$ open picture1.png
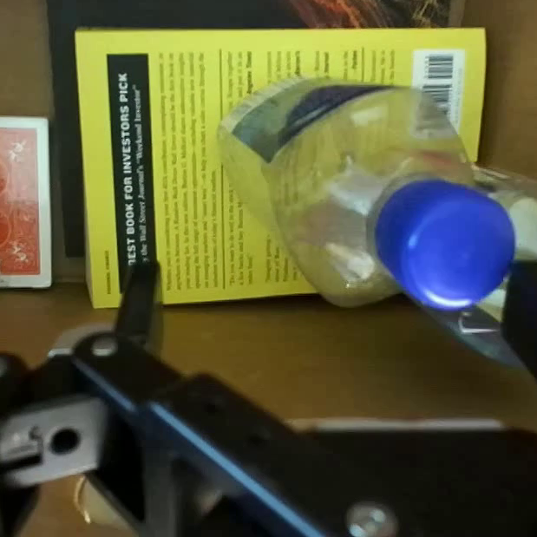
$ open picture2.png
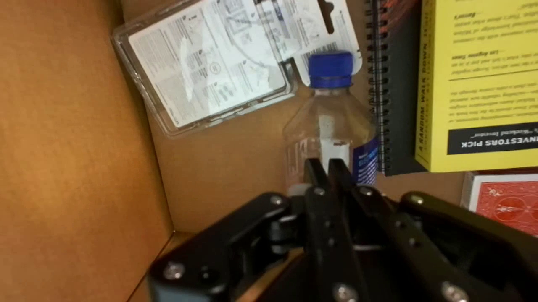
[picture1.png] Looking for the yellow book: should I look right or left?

left

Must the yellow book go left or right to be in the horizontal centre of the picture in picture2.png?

left

